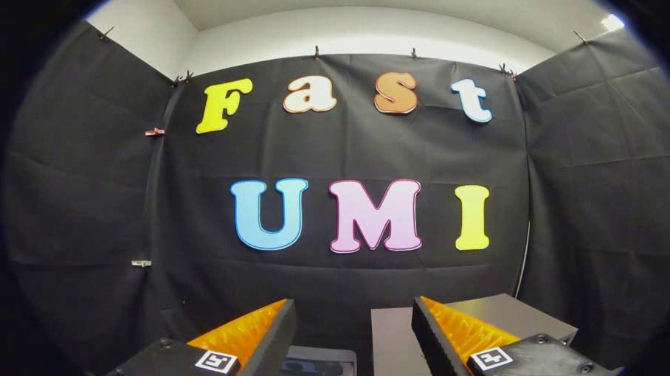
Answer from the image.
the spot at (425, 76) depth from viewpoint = 103 cm
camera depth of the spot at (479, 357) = 5 cm
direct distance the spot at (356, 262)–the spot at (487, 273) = 58 cm
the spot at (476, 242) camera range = 85 cm
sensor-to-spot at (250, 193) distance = 95 cm
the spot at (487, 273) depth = 81 cm
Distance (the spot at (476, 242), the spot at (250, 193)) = 96 cm
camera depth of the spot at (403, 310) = 51 cm
